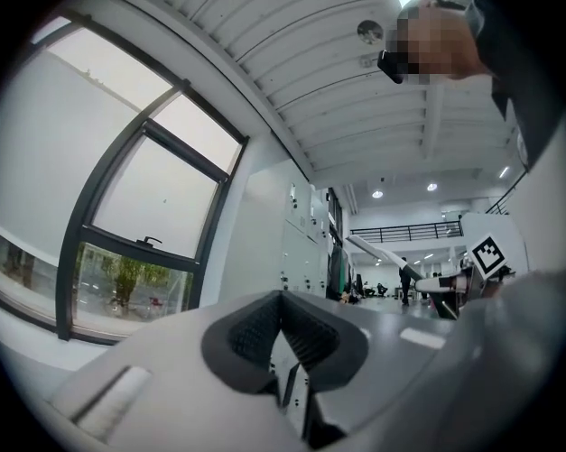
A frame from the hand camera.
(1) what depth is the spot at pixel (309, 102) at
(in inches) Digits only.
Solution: 51.1
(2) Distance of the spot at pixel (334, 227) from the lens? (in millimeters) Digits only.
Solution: 4985
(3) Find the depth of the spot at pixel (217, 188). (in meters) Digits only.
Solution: 1.158
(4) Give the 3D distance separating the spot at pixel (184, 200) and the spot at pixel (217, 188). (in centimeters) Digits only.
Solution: 31.7
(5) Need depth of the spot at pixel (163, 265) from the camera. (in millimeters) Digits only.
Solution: 714
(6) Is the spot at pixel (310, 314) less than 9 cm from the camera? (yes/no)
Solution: yes
